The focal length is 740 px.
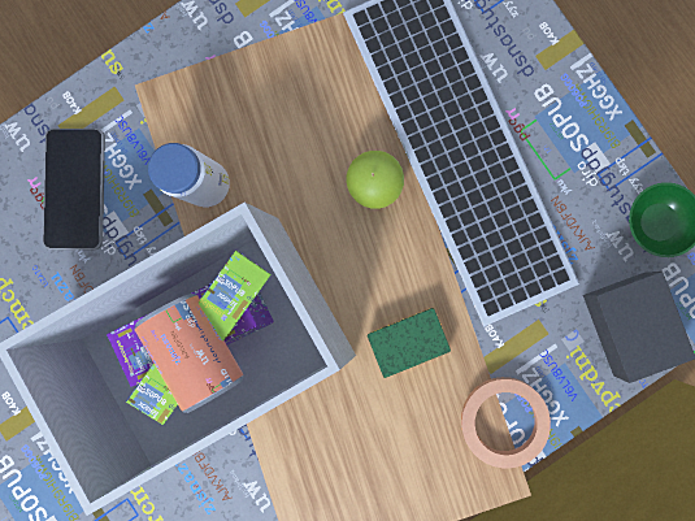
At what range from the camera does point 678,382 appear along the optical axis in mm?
1602

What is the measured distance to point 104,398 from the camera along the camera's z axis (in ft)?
3.064

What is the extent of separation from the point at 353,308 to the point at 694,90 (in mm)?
1180

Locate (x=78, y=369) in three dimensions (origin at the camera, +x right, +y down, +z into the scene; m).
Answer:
(-0.320, 0.131, 0.914)

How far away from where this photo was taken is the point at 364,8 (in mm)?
932

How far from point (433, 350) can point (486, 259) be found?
0.130m

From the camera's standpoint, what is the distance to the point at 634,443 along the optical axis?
1.442 metres

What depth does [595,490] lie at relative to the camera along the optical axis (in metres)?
1.357

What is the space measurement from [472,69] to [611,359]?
0.397 meters

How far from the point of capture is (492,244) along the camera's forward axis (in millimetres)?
898

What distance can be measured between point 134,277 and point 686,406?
115.1cm

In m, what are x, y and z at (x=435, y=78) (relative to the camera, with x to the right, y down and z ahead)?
(0.111, -0.227, 0.915)

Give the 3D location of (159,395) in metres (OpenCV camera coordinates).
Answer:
(-0.200, 0.144, 0.806)

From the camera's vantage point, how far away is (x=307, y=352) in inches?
36.71

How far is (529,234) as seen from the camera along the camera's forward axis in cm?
89.4

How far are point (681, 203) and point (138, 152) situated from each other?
27.12 inches

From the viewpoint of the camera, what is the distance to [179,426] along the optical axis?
0.946 metres
